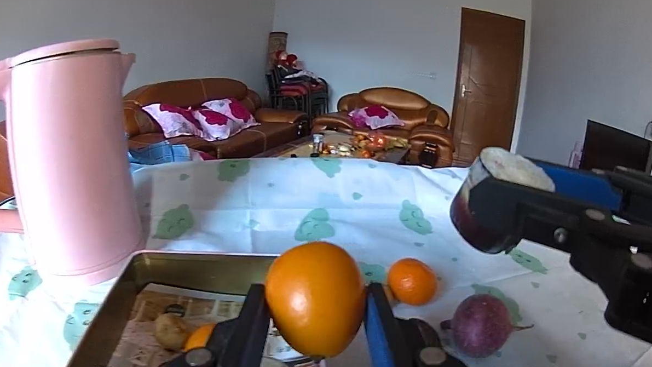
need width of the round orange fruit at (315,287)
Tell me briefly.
My estimate is 3.2cm.

